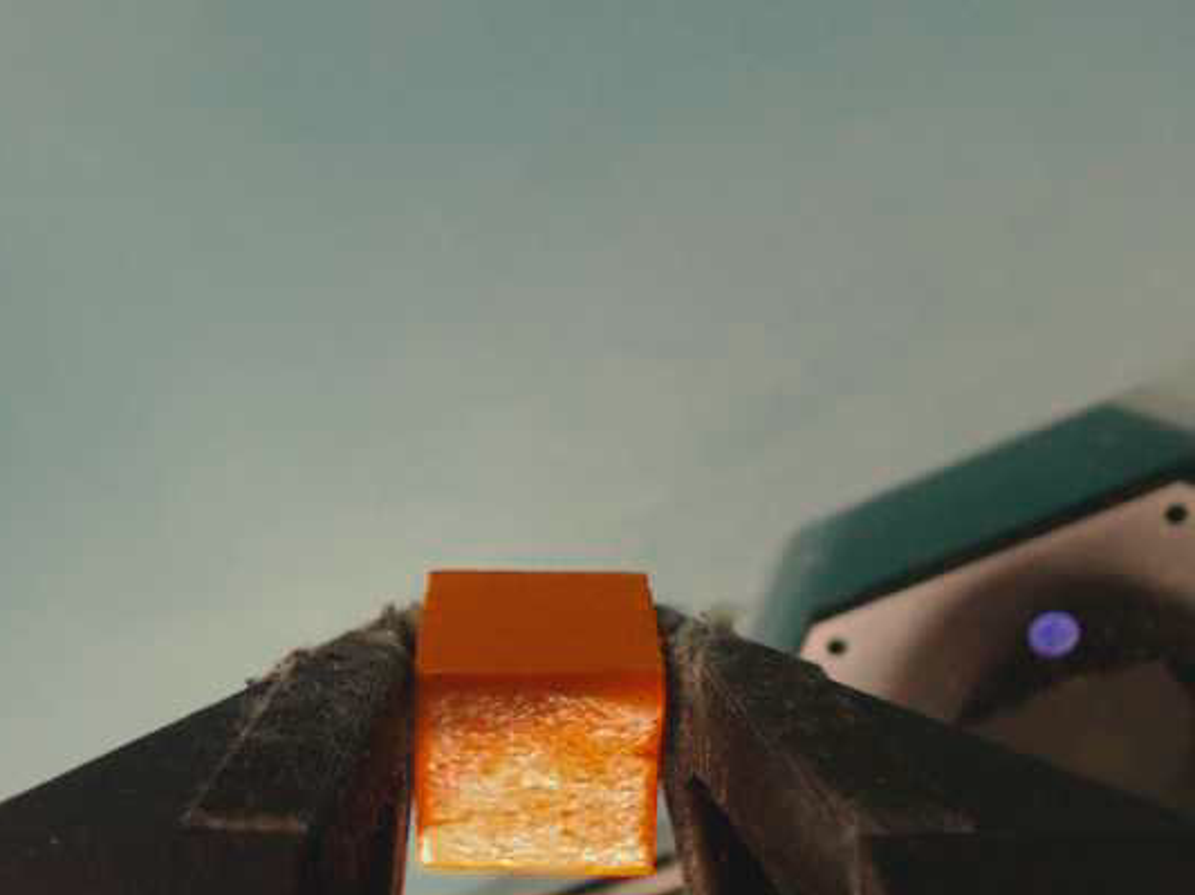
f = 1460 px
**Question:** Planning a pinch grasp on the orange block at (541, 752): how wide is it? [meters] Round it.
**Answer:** 0.02 m

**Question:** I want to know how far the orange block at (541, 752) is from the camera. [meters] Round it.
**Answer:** 0.13 m

